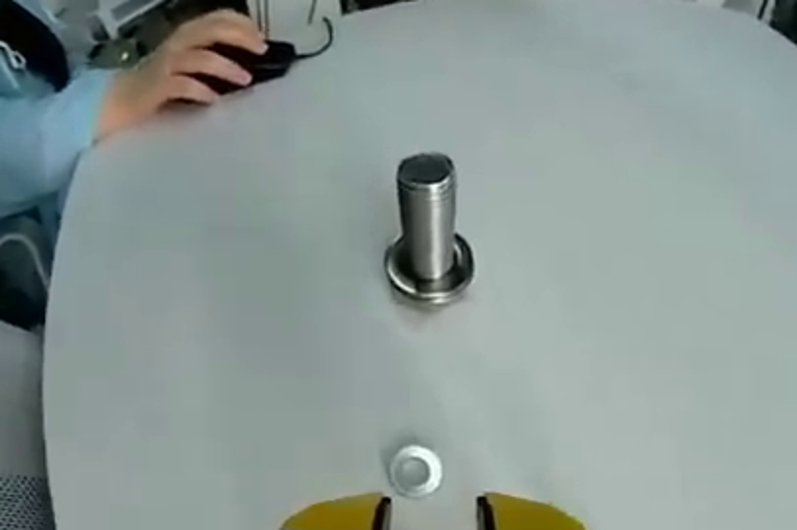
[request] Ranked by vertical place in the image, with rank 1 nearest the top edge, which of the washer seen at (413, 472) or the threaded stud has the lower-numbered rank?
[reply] The threaded stud
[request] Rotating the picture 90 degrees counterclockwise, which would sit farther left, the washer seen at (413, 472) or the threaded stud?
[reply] The threaded stud
